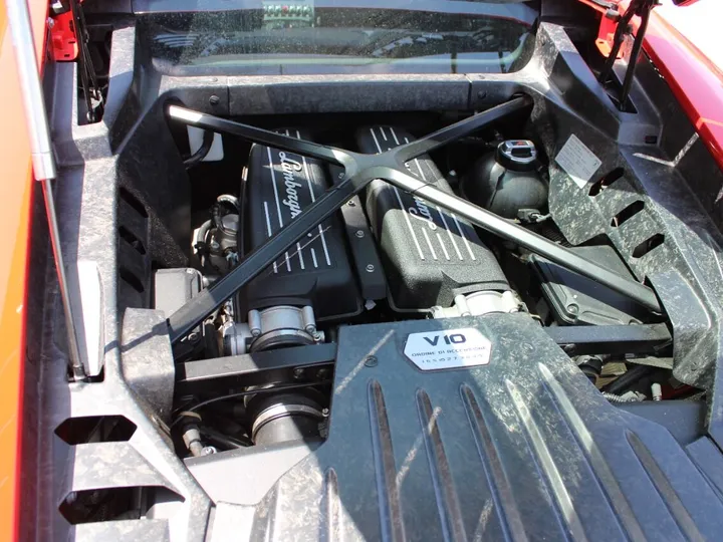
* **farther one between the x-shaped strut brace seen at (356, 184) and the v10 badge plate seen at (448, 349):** the x-shaped strut brace
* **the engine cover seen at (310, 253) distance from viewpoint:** 1.92 meters
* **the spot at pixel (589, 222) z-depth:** 2.07 meters
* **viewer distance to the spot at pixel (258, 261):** 1.80 meters
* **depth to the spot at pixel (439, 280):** 1.88 meters
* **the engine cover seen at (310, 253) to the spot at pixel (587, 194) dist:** 0.61 meters
